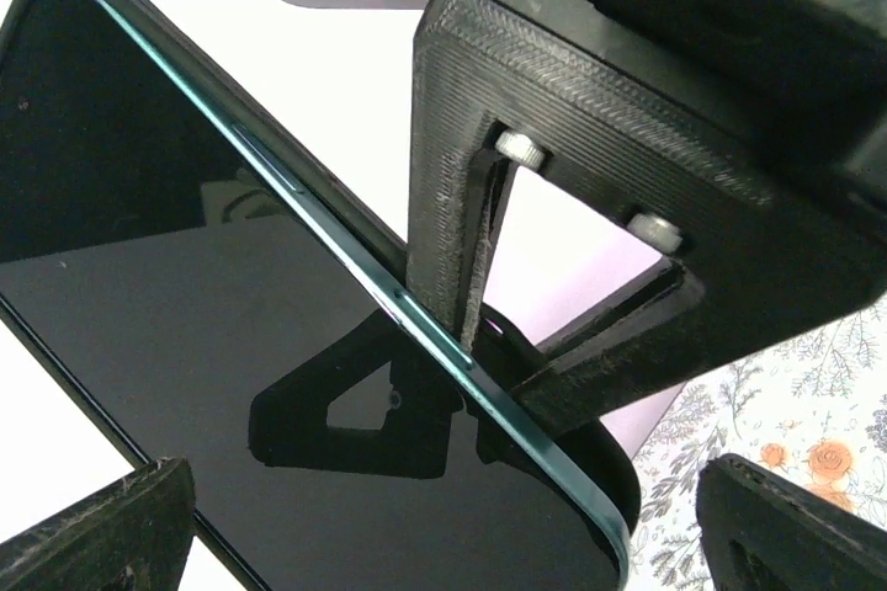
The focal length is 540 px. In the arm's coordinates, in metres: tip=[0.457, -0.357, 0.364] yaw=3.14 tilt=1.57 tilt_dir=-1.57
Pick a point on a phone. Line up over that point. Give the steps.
Phone: at (176, 257)
Going straight down, the gripper lands at: (444, 486)
Offset right in the picture ≈ -0.014 m
Offset up in the picture ≈ 0.022 m
Picture right, in the arm's axes = (cos(yaw), sin(yaw)) = (cos(3.14), sin(3.14)) = (-1.000, 0.002)
Picture up, in the arm's axes = (-sin(yaw), cos(yaw)) = (-0.002, -1.000)
Move = offset right * picture right + offset up * picture up = -0.014 * (-1.000, 0.002) + 0.022 * (-0.002, -1.000) = (0.014, -0.022) m
New position = tip + move = (0.457, -0.357) + (0.014, -0.022) = (0.471, -0.379) m
Length of the move = sqrt(0.014^2 + (-0.022)^2) = 0.026 m
Lined up before moving (within 0.02 m)? 0.026 >= 0.02, so no
